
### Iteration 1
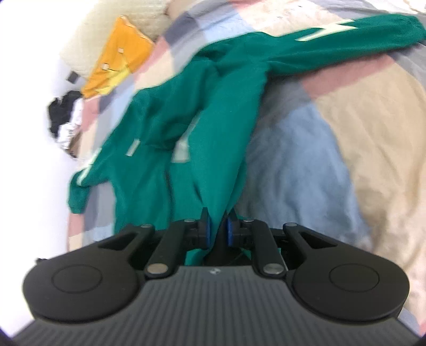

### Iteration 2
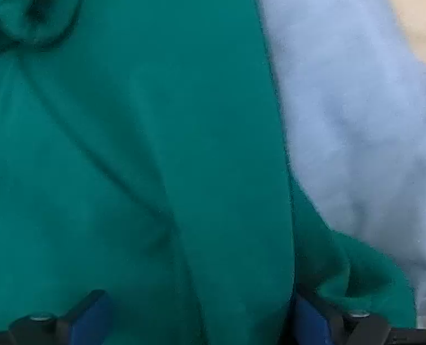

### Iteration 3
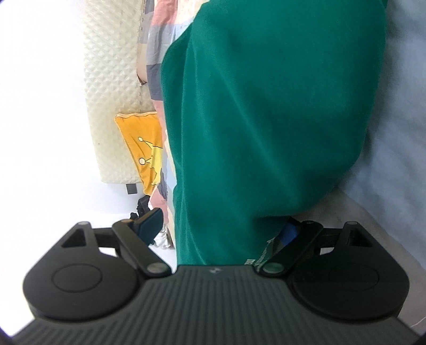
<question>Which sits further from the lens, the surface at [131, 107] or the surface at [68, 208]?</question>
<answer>the surface at [68, 208]</answer>
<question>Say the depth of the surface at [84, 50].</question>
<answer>31.7 in</answer>
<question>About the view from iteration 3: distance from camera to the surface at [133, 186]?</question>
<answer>62.1 in</answer>
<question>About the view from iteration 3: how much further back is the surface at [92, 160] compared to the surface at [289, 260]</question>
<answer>48.0 in</answer>
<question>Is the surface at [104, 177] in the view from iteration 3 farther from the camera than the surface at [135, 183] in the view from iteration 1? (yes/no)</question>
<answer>yes</answer>
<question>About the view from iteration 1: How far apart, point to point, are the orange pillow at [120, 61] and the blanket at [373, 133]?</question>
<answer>46.7 in</answer>
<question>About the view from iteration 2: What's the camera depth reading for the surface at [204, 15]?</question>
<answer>6.9 in</answer>
